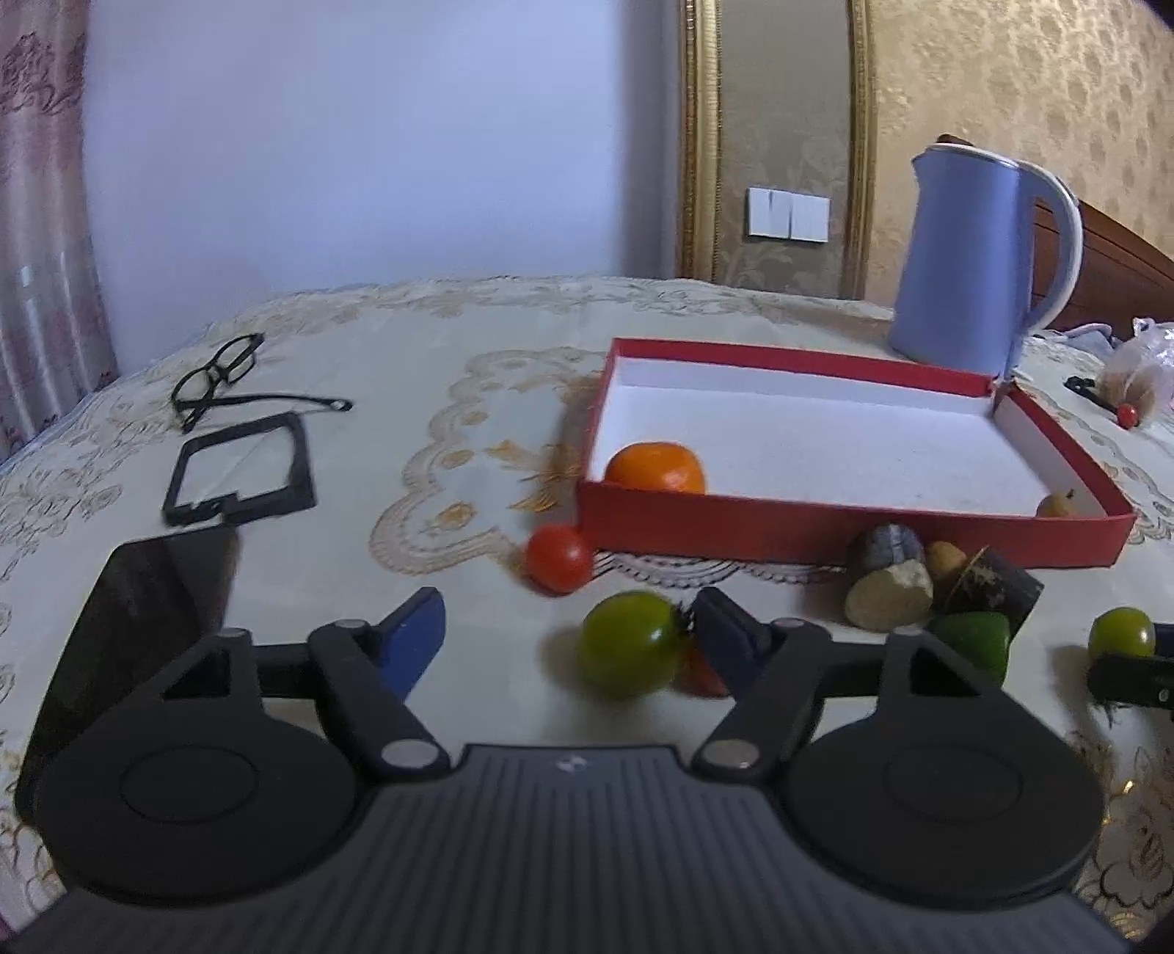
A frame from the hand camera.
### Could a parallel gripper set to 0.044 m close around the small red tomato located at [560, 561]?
yes

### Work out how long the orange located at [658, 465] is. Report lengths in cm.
about 4.1 cm

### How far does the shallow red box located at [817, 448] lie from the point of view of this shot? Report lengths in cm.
about 30.7 cm

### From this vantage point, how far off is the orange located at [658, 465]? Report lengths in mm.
about 228 mm

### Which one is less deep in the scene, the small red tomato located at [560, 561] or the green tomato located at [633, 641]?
the green tomato

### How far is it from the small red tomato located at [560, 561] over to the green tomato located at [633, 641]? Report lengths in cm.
about 5.9 cm

